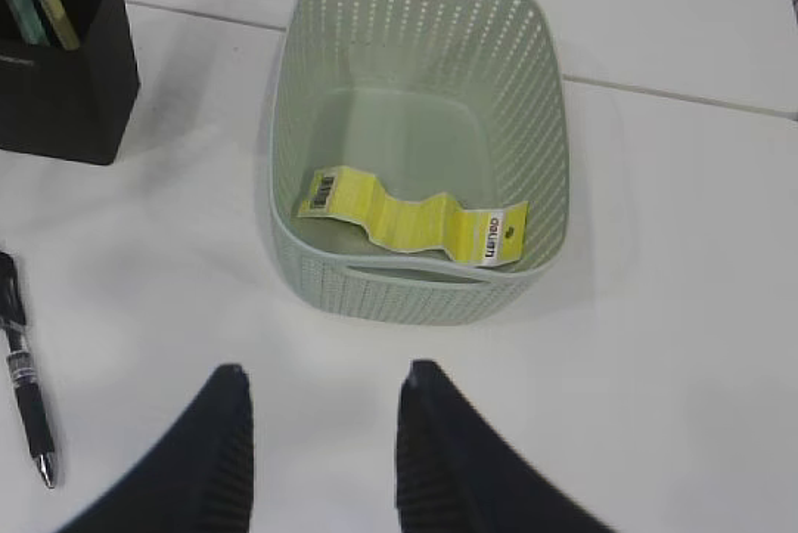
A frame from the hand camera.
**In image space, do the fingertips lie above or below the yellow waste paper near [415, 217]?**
Below.

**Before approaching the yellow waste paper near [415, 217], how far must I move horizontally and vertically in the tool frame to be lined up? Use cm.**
6.3 centimeters right / 10.3 centimeters down.

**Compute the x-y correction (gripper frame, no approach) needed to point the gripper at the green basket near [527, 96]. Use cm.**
13.1 centimeters right / 3.5 centimeters down.

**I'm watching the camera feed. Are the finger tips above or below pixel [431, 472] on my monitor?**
Above.

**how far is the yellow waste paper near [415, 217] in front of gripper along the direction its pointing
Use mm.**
Approx. 307 millimeters.

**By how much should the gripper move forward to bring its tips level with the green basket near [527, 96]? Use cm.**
Approx. 33.3 centimeters.

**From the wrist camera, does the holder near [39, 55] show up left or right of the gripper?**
Left.

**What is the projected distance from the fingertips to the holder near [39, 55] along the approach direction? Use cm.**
Approx. 28.7 centimeters.

